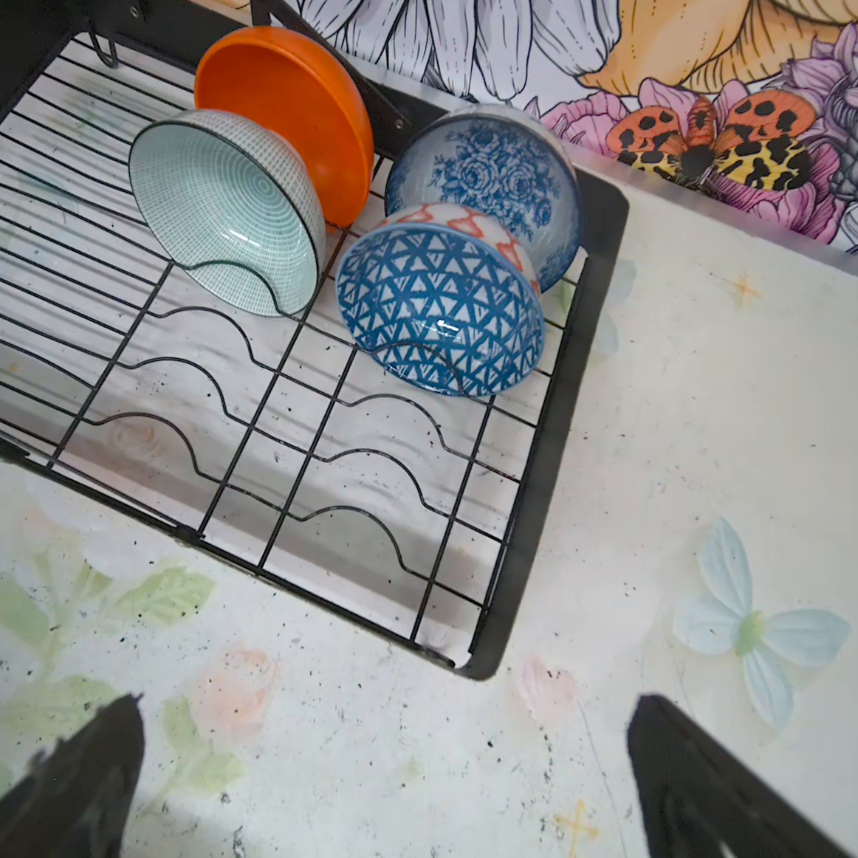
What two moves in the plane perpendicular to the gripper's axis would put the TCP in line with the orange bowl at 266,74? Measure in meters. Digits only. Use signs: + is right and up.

-0.063, 0.134

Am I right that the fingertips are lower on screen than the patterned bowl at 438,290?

yes

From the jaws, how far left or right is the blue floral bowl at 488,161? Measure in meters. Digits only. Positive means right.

0.067

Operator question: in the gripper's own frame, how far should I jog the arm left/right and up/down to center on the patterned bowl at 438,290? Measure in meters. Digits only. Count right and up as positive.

0.036, 0.027

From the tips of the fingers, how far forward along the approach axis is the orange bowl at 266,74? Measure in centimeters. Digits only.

26.8

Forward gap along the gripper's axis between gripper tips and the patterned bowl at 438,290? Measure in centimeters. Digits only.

25.5

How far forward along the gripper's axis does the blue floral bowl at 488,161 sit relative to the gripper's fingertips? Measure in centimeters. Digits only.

28.9

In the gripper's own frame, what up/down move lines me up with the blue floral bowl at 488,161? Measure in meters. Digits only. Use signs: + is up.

0.095

